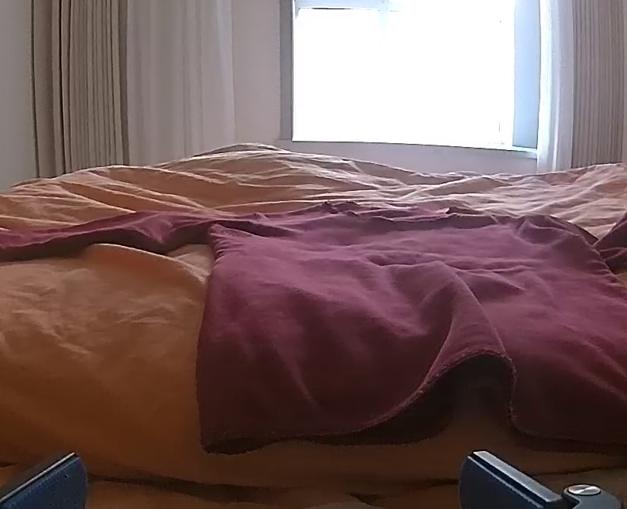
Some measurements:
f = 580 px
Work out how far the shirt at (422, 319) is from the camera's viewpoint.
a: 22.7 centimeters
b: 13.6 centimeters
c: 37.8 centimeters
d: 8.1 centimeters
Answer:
c: 37.8 centimeters
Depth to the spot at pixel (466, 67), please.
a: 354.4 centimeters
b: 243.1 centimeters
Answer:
a: 354.4 centimeters
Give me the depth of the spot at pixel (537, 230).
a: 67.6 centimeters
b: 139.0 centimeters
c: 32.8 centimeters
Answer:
a: 67.6 centimeters
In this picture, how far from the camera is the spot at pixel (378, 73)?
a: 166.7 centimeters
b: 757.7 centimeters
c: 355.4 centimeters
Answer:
c: 355.4 centimeters
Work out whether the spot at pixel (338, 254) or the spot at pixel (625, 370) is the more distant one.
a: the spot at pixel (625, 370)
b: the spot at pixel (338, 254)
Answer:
b: the spot at pixel (338, 254)
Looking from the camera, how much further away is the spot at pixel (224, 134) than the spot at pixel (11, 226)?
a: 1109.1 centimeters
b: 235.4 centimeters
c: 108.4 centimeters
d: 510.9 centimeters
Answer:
b: 235.4 centimeters
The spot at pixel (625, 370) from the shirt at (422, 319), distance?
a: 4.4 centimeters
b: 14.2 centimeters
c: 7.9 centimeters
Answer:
b: 14.2 centimeters
